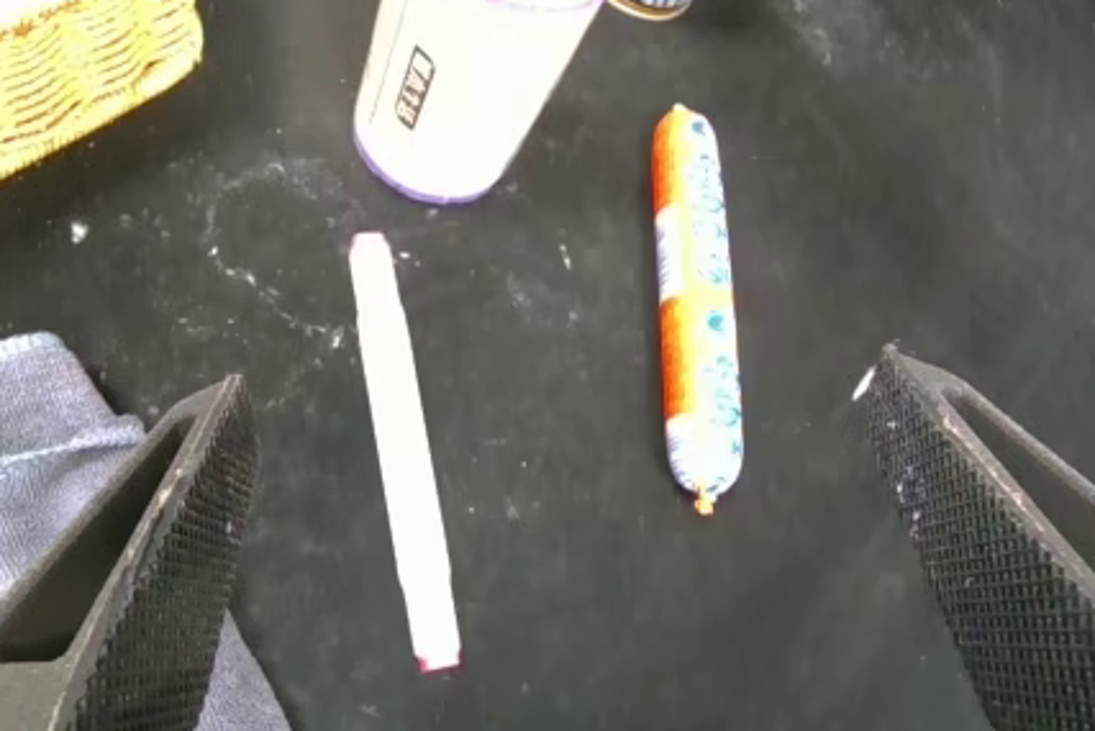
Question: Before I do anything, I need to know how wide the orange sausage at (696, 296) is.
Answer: 2.9 cm

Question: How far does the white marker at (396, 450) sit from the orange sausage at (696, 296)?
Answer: 13.1 cm

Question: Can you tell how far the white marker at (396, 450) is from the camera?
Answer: 28.0 cm

